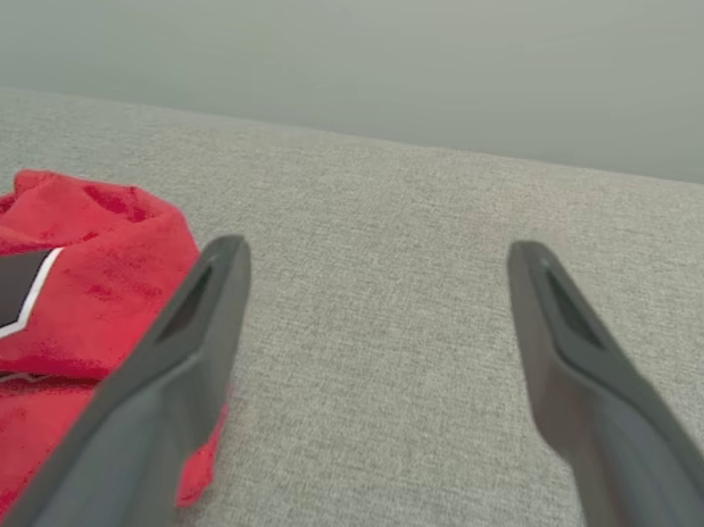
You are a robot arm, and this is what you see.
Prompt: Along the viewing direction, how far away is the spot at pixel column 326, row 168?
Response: 37.2 cm

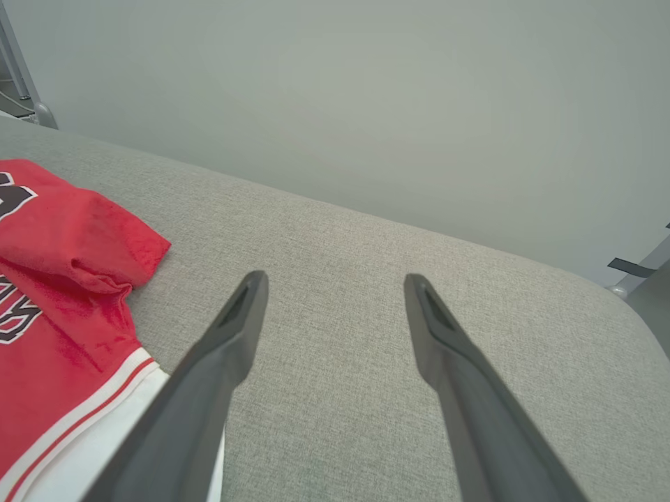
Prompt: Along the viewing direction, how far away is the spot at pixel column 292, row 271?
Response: 30.3 cm

